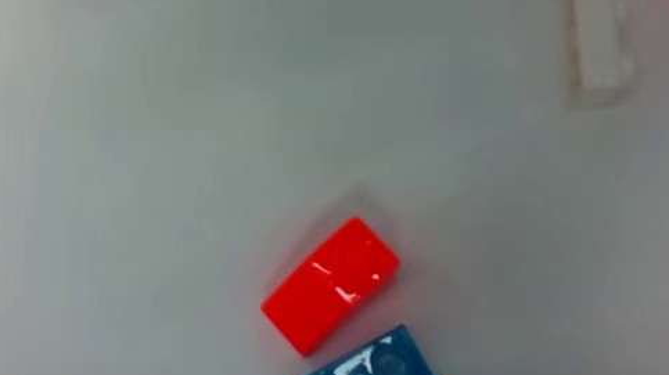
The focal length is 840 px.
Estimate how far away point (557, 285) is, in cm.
20.1
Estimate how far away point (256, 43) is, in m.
0.220
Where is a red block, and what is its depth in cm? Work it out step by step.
Position in the image: (351, 266)
Endpoints: (281, 331), (379, 239)
Span in the image = √((379 - 281)² + (331 - 239)²) = 134 px
Physical span ≈ 3.1 cm
Distance = focal length · physical span / span in the image = 840 · 3.1 / 134 = 19.4 cm
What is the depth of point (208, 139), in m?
0.215
